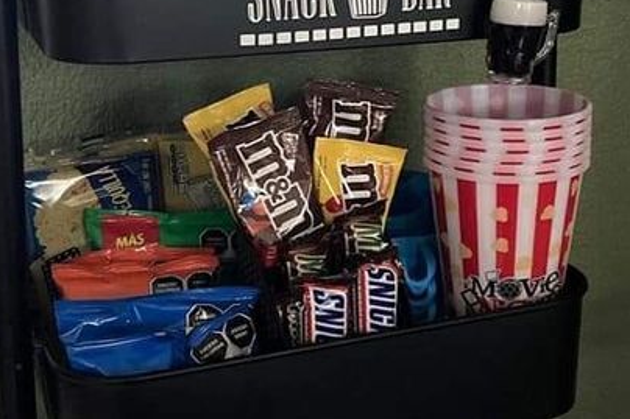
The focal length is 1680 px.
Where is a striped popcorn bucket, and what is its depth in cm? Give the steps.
Pixel: (506, 195)
Edges: (490, 312), (523, 91)
Size in pixels = sqrt((523 - 490)^2 + (312 - 91)^2) = 223 px
Real size ≈ 16.8 cm
Distance = focal length * real size / size in pixels = 1680 * 16.8 / 223 = 126.6 cm
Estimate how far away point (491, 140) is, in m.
1.24
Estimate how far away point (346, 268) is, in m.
1.28
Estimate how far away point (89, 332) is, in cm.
124.1
